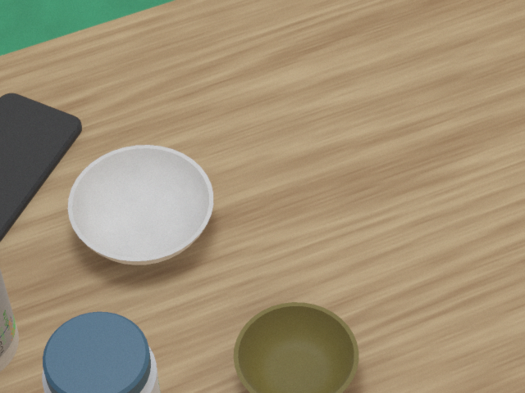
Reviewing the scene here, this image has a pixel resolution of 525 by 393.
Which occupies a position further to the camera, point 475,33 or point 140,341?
point 475,33

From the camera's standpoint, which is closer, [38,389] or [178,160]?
[38,389]

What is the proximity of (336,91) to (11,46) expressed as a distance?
0.985 meters

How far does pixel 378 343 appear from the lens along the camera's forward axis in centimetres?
99.9

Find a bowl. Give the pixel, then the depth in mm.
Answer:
(140, 204), 1069 mm

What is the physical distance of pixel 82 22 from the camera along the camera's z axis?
2.053 m

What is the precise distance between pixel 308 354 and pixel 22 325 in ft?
0.638

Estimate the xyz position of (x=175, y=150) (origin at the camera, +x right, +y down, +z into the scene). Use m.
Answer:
(-0.064, -0.034, 1.103)

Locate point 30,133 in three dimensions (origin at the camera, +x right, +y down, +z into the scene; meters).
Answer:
(-0.170, -0.047, 1.106)

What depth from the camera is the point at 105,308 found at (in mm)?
1021

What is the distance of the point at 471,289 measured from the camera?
102.4cm

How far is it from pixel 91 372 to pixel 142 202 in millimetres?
256

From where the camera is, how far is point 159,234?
3.452 ft

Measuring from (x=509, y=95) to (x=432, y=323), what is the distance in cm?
21.4

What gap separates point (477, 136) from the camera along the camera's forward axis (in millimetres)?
1105

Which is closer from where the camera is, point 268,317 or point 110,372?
point 110,372

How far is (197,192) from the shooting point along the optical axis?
41.63 inches

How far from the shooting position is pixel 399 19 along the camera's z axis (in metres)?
1.179
